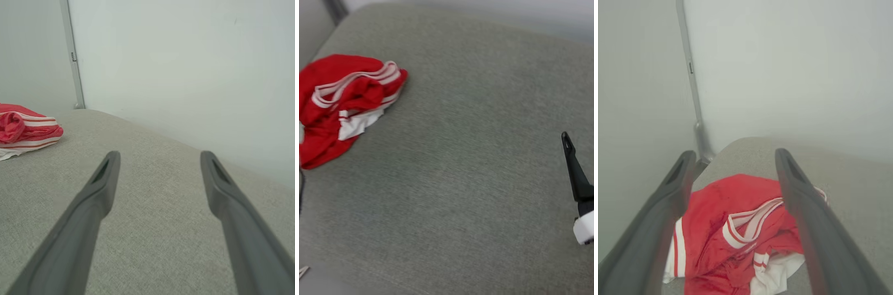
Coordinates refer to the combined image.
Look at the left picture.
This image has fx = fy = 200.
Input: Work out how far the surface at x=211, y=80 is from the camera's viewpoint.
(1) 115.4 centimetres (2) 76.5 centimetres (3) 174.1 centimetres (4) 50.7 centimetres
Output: (4)
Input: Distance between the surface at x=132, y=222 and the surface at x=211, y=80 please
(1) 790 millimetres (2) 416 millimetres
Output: (2)
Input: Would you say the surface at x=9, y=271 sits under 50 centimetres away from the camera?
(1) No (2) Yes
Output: (2)
